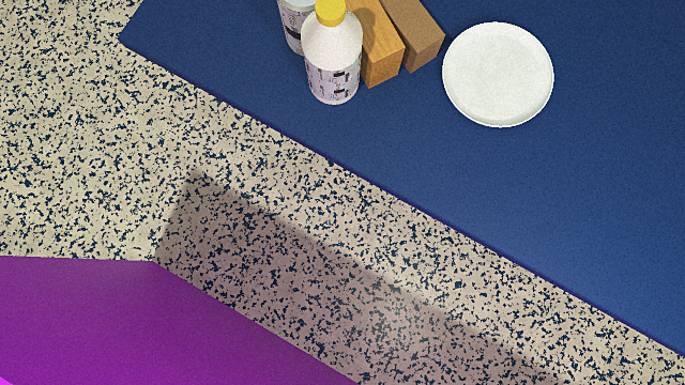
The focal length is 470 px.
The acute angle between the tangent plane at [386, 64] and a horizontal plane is 90 degrees.
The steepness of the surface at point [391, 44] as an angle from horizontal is 0 degrees.
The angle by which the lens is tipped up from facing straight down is 9 degrees.
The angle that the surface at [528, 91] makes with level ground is 0 degrees.
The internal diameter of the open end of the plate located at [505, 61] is 6 inches.
